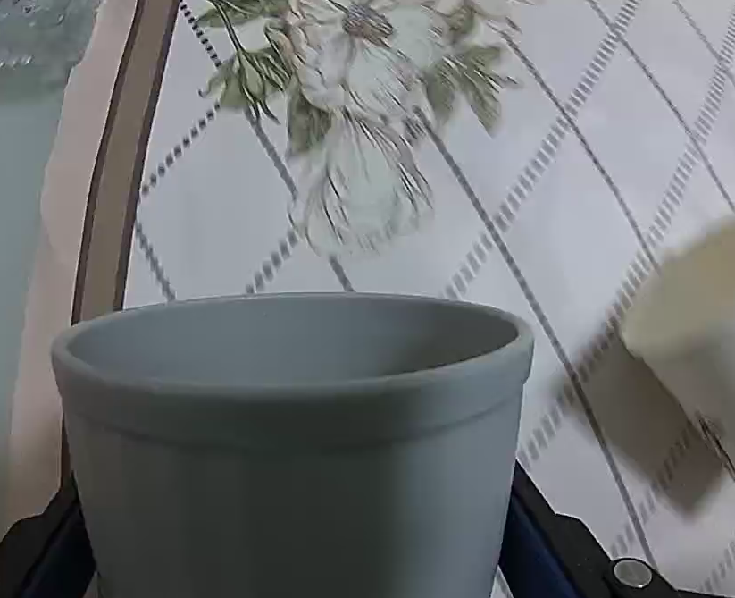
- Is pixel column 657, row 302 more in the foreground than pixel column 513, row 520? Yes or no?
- no
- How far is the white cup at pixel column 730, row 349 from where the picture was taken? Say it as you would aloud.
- one hundred thirty-seven millimetres
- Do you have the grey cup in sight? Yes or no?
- yes
